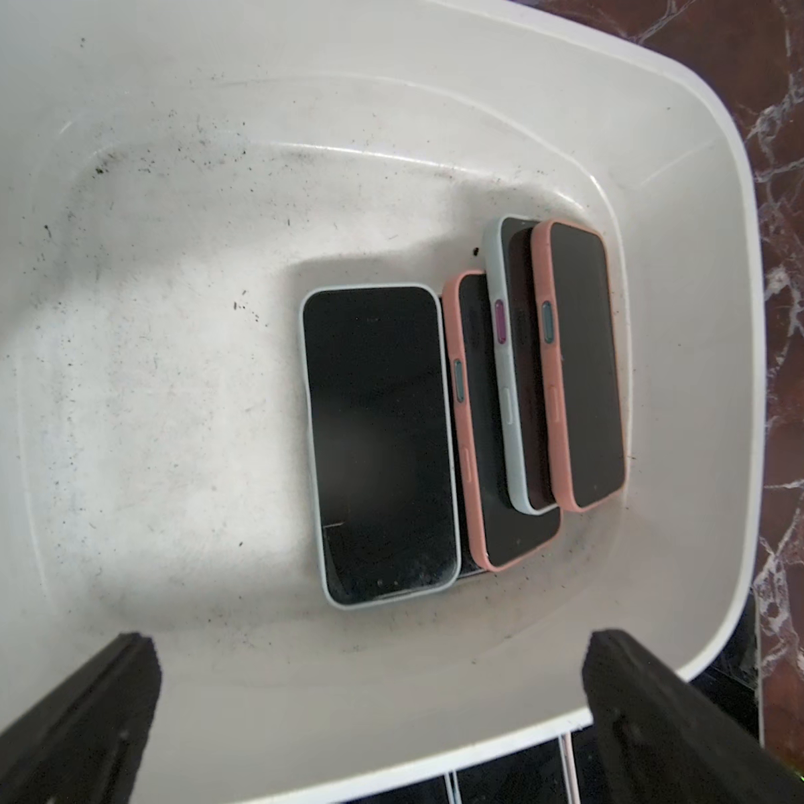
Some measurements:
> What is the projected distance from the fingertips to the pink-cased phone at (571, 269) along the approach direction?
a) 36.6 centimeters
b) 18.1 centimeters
b) 18.1 centimeters
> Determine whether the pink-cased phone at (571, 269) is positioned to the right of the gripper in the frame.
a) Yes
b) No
a) Yes
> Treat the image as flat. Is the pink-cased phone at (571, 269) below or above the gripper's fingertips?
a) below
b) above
b) above
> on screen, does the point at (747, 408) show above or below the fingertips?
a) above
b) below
a) above
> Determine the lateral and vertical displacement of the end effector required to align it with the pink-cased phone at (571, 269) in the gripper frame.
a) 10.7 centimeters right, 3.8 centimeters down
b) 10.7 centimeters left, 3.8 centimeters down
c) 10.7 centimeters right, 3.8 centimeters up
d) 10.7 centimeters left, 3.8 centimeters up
c) 10.7 centimeters right, 3.8 centimeters up
